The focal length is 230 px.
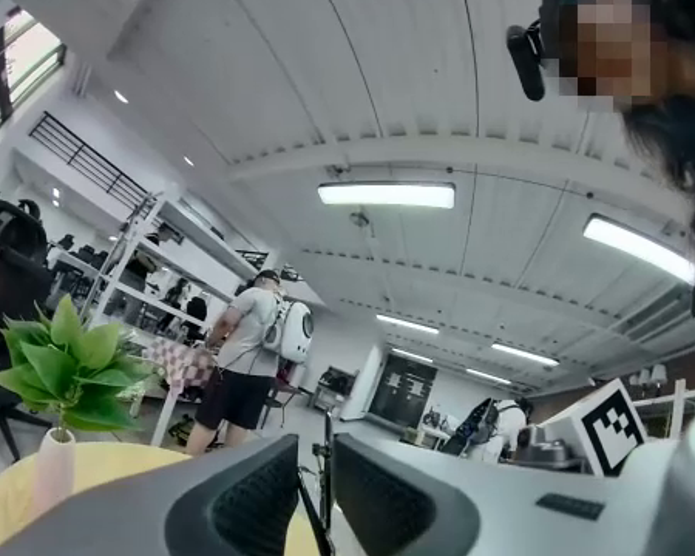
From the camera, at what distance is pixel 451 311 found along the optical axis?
4.16m

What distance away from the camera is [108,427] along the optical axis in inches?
4.76

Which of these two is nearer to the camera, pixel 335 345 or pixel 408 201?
pixel 408 201

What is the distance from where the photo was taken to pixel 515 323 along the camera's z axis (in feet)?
11.85

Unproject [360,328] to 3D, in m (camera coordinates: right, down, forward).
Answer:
(0.341, 1.228, 5.705)

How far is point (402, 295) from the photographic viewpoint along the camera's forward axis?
4.39 m

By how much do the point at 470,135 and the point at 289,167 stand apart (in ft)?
5.22

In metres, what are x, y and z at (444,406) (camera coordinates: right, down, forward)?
(2.584, 3.177, 5.302)

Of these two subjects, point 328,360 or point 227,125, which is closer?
point 227,125

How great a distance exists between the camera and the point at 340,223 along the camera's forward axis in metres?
3.18

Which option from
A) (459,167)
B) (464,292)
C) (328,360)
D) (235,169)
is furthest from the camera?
(328,360)

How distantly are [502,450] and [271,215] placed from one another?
4.07 metres

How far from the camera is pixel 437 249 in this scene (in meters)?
2.94

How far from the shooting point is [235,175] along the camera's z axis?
2.56 m

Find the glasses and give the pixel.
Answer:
(311, 510)

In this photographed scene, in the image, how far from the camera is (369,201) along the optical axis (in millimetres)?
2090

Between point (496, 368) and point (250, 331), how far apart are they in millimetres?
6178

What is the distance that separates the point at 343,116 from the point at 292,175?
995 millimetres
